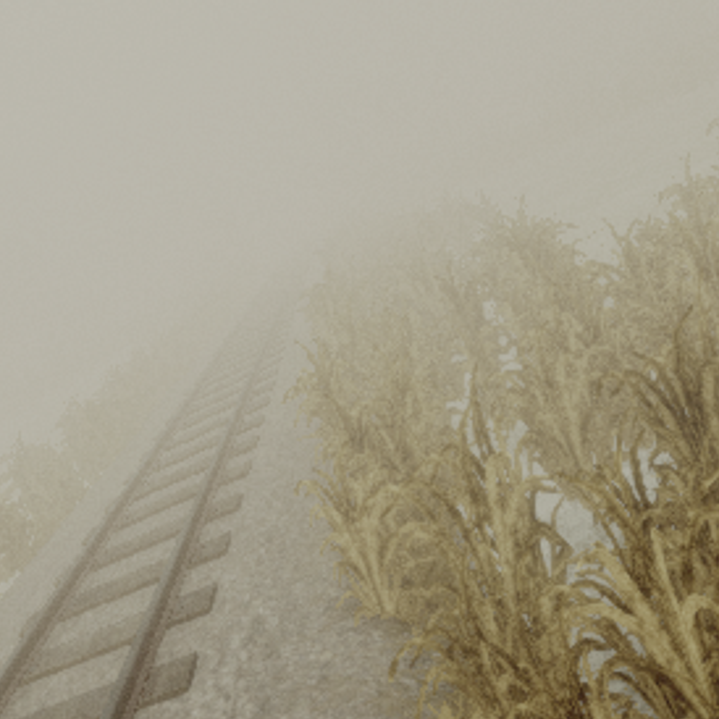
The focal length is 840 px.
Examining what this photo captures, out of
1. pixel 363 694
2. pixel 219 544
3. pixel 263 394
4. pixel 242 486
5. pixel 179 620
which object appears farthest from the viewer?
pixel 263 394

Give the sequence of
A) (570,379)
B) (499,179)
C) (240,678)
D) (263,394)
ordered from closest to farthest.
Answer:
(240,678), (570,379), (263,394), (499,179)

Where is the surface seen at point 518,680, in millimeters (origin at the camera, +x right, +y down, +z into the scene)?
(732, 1553, 4038)

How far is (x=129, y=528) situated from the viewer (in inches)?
413

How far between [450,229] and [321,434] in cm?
1638

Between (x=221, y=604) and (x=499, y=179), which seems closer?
(x=221, y=604)

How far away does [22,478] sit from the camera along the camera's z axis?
16.1 metres

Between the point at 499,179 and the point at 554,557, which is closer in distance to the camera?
the point at 554,557

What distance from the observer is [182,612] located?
23.0 ft

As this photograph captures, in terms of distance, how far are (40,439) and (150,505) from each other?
84.3 ft

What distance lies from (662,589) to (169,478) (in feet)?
30.2

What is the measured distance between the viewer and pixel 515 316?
1063 centimetres

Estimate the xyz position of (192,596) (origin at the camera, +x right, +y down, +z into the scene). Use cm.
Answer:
(-152, 216, 725)

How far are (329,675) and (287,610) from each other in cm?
128

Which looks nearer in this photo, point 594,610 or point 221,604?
point 594,610

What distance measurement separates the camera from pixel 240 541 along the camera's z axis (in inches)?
327

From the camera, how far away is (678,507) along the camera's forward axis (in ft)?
15.1

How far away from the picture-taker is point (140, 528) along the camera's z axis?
10.3 m
